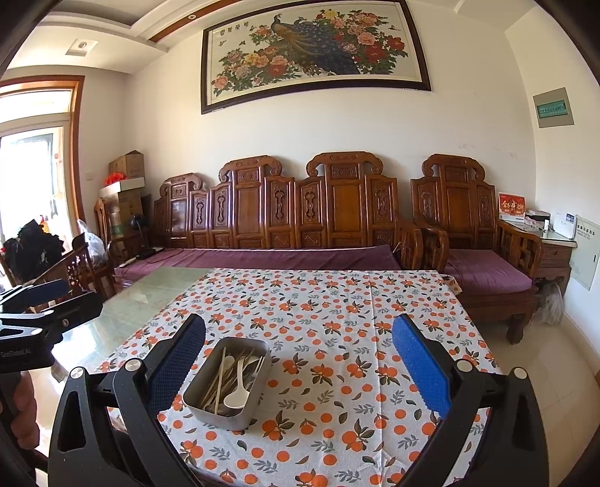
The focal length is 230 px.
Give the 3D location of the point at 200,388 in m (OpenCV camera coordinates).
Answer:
(-0.196, 0.269, 0.372)

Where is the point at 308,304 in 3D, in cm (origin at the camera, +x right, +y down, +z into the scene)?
(2.9, 16.1, 71.5)

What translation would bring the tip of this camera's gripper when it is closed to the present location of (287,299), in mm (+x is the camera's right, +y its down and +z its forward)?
(-37, 116, 622)

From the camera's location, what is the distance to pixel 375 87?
1267 millimetres

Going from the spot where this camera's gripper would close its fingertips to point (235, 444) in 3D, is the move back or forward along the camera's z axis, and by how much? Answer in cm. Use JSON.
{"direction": "forward", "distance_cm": 15.1}

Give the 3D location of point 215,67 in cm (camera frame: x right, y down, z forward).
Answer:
(-71.4, -159.2, 141.4)

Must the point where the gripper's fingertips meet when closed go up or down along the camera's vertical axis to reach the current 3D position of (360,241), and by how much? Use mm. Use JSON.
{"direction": "up", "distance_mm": 113}

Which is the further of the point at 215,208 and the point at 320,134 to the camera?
the point at 215,208

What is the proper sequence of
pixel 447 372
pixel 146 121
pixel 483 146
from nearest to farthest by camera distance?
pixel 447 372, pixel 483 146, pixel 146 121

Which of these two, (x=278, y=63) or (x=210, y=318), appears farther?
(x=278, y=63)

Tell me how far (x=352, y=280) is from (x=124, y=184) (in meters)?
2.07

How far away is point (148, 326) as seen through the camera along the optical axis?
0.61 metres

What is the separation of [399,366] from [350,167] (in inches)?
52.54

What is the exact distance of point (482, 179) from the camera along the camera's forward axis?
47.99 inches

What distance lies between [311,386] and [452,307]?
49.3 centimetres

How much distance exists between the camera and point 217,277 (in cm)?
95.9

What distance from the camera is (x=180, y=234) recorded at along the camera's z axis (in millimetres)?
1873

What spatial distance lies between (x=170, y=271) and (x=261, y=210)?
821 mm

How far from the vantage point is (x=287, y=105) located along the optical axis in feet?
4.78

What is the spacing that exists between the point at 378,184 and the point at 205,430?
1.55m

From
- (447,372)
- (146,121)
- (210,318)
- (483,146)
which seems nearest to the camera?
(447,372)

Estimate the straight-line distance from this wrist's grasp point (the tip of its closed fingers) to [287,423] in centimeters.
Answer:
33.0

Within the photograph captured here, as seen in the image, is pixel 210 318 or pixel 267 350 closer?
pixel 267 350

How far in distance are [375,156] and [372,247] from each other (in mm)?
637

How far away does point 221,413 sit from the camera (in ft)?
1.05

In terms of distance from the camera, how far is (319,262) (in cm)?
132.0

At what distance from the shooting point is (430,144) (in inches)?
51.35
